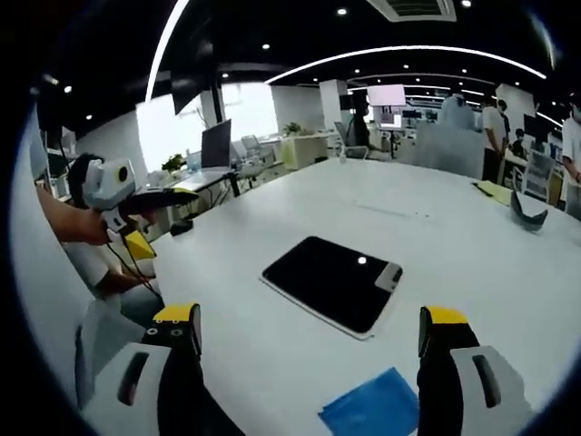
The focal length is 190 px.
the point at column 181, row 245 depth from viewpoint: 51.0 cm
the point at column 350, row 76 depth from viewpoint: 490.1 cm
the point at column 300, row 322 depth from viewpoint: 26.1 cm
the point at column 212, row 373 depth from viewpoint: 18.5 cm
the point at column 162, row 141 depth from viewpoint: 320.8 cm
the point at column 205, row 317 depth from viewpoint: 27.9 cm
